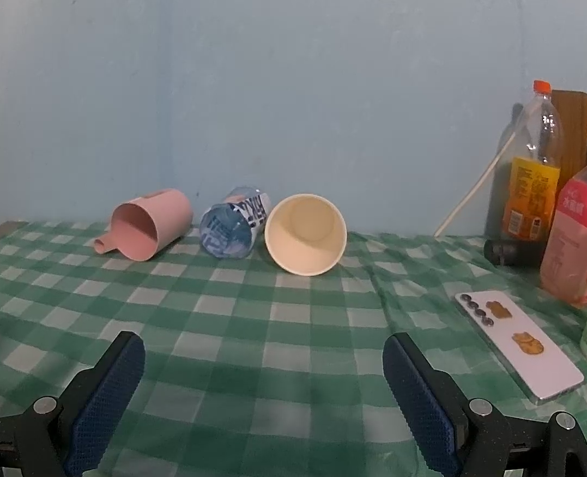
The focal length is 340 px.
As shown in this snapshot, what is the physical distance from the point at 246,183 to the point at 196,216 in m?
0.094

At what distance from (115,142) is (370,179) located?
15.57 inches

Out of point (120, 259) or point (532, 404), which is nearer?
point (532, 404)

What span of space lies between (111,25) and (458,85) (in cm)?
53.7

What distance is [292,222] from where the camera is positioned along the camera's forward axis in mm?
374

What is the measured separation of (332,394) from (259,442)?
6.2 cm

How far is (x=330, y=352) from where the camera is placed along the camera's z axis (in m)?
0.249

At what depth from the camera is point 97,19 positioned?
37.9 cm

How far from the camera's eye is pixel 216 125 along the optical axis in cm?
45.3

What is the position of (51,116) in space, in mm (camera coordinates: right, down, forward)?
(-403, -212, 433)

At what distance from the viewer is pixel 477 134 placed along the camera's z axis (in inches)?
17.84

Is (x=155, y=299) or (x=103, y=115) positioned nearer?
(x=155, y=299)

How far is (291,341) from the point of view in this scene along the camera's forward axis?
0.261 meters

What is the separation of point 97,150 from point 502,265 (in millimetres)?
625

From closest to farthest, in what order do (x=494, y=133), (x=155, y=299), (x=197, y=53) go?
(x=155, y=299) → (x=197, y=53) → (x=494, y=133)

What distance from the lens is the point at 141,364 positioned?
3.95 inches

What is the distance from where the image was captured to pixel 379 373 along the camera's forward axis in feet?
0.746

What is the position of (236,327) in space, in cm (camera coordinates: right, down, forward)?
(-4.8, 7.5, 27.3)

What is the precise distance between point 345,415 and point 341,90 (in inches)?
15.87

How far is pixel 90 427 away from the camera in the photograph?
2.43 inches

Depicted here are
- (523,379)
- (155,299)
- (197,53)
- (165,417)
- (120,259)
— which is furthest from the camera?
(197,53)

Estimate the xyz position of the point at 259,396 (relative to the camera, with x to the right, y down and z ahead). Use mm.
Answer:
(-21, 104, 203)

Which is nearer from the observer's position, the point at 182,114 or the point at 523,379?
the point at 523,379
